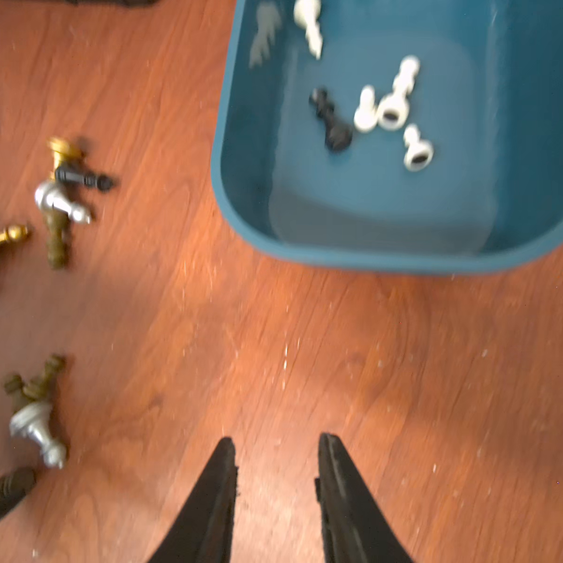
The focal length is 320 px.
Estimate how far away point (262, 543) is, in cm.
17.5
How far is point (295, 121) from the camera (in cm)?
21.8
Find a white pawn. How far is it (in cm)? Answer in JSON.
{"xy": [395, 104], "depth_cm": 19.5}
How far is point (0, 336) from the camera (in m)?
0.24
